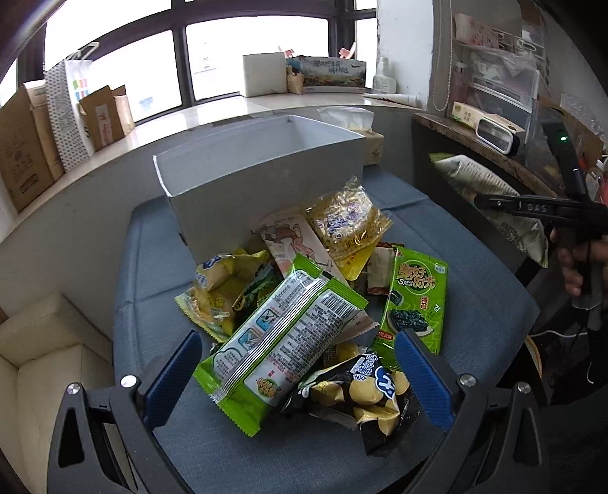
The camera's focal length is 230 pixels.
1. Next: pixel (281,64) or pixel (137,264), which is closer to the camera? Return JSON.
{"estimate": "pixel (137,264)"}
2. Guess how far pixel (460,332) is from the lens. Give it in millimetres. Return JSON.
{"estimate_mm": 218}
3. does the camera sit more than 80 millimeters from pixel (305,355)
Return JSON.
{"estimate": true}
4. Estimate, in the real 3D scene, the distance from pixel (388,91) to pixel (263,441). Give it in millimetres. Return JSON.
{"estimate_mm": 1004}
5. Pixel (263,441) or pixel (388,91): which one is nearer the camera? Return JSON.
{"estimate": "pixel (263,441)"}
